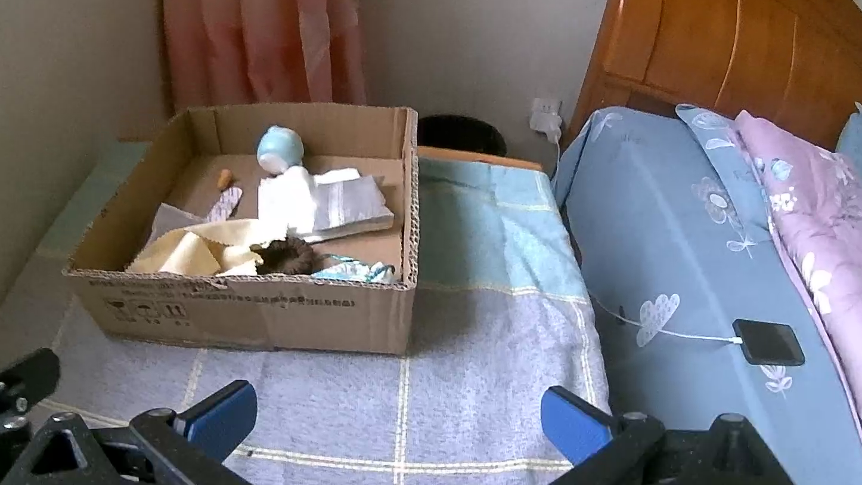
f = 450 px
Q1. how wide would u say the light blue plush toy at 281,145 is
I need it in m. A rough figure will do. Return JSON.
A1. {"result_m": 0.05}

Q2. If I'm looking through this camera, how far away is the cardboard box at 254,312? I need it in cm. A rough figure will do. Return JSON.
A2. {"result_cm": 28}

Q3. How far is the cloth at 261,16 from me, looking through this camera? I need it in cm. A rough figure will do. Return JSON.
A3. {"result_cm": 61}

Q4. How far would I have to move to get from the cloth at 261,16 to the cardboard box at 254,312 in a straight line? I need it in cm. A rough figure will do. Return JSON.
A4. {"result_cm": 59}

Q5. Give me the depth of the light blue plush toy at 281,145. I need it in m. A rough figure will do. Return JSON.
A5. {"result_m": 0.41}

